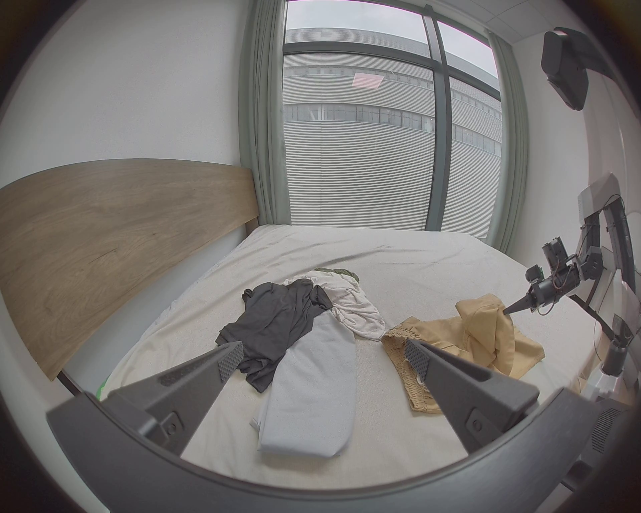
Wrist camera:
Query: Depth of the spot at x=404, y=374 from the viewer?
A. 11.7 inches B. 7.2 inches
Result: A
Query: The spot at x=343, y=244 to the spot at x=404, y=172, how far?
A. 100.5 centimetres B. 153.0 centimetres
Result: A
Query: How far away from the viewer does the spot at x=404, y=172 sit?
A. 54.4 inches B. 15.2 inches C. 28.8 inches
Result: A
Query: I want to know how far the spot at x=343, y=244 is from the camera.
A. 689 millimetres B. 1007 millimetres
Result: B
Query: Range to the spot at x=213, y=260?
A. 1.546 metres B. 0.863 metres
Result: B
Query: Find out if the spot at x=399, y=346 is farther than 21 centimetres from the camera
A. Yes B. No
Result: A
